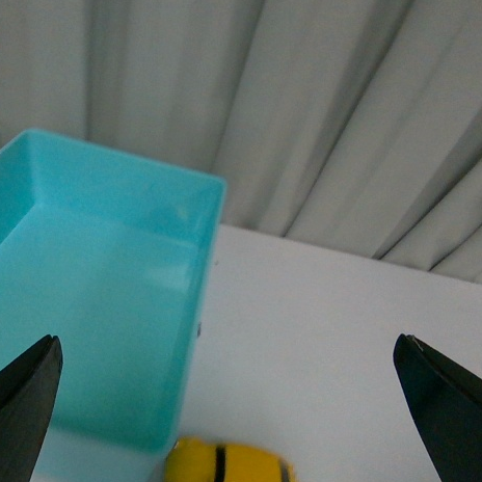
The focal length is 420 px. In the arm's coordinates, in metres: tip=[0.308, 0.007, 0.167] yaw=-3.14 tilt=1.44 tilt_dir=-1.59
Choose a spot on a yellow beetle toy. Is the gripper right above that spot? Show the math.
Yellow beetle toy: pixel (232, 469)
Where the gripper would land: below the image
Offset right in the image ≈ 0.071 m
Offset up in the image ≈ 0.071 m
Image right, in the arm's axes = (cos(yaw), sin(yaw)) = (cos(-3.14), sin(-3.14)) = (-1.000, -0.002)
Image up, in the arm's axes = (-sin(yaw), cos(yaw)) = (0.002, -1.000)
Move = offset right × image right + offset up × image up = 0.071 × (-1.000, -0.002) + 0.071 × (0.002, -1.000) = (-0.071, -0.071) m
New position = tip + move = (0.308, 0.007) + (-0.071, -0.071) = (0.237, -0.064) m
Distance to move = √((-0.071)² + (-0.071)²) = 0.100 m
Lined up (within 0.02 m)? 0.100 ≥ 0.02, so no
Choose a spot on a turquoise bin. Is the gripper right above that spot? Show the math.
Turquoise bin: pixel (211, 194)
Where the gripper would land: below the image
Offset right in the image ≈ 0.054 m
Offset up in the image ≈ 0.347 m
Image right, in the arm's axes = (cos(yaw), sin(yaw)) = (cos(-3.14), sin(-3.14)) = (-1.000, -0.002)
Image up, in the arm's axes = (-sin(yaw), cos(yaw)) = (0.002, -1.000)
Move = offset right × image right + offset up × image up = 0.054 × (-1.000, -0.002) + 0.347 × (0.002, -1.000) = (-0.053, -0.347) m
New position = tip + move = (0.308, 0.007) + (-0.053, -0.347) = (0.255, -0.340) m
Distance to move = √((-0.053)² + (-0.347)²) = 0.351 m
Lined up (within 0.02 m)? 0.351 ≥ 0.02, so no
